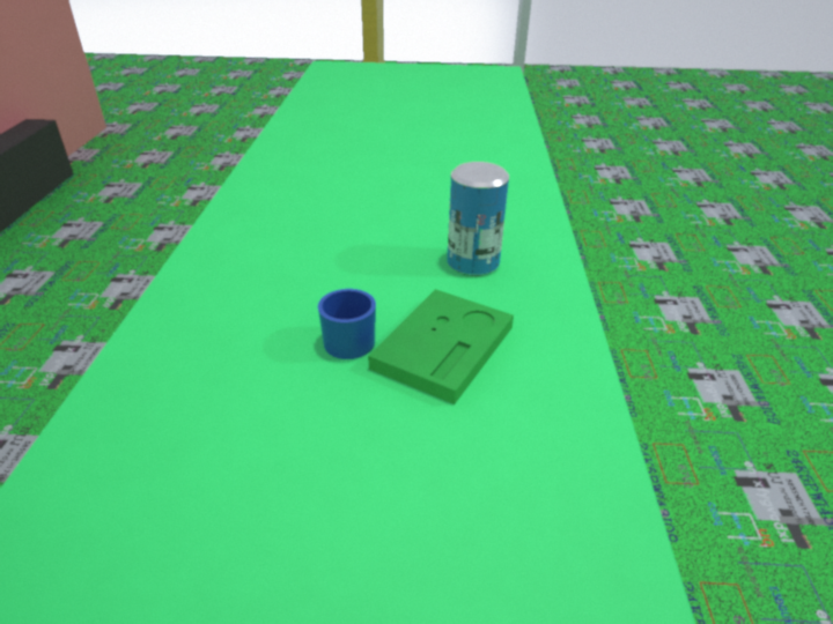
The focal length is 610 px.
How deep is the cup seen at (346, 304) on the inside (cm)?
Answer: 4.0
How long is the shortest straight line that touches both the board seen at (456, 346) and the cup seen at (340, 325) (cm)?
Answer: 1.3
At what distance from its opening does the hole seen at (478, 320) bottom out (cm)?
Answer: 0.3
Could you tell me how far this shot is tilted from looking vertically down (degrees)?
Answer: 54
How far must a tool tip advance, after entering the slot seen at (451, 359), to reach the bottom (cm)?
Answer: 0.5
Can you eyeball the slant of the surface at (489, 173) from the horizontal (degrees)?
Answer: 0
